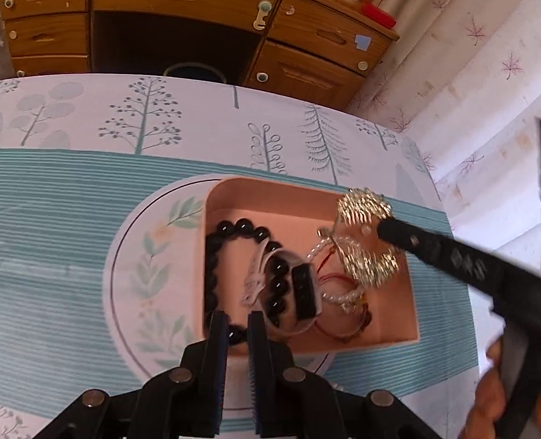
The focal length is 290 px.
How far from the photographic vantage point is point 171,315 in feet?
0.627

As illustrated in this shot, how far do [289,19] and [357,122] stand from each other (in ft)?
1.501

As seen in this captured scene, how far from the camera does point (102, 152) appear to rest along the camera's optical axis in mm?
231

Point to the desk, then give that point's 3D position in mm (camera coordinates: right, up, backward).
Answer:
(14, 238), at (-207, -10, -164)

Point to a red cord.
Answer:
(335,284)

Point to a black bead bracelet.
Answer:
(237, 233)

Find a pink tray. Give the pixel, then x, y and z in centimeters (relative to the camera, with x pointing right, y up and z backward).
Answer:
[386, 321], at (11.1, -9.3, -24.2)

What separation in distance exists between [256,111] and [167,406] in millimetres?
324

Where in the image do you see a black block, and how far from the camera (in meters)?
(303, 293), 0.217 meters

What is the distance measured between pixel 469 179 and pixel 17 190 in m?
0.685

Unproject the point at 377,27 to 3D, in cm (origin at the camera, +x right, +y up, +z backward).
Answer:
(31.3, 53.8, -63.1)

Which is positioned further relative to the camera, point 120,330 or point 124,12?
point 124,12

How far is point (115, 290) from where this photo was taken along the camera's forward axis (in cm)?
18.3

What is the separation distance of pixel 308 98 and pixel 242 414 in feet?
2.963

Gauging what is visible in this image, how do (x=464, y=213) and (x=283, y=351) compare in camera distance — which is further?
(x=464, y=213)

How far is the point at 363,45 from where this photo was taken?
2.273ft

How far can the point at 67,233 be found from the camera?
18.6 centimetres

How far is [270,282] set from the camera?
0.220 m

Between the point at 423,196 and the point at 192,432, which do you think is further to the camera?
the point at 423,196

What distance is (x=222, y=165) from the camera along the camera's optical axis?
27.2cm

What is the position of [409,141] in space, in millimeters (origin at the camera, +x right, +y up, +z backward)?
(248, 140, -452)

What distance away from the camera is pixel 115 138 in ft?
0.794
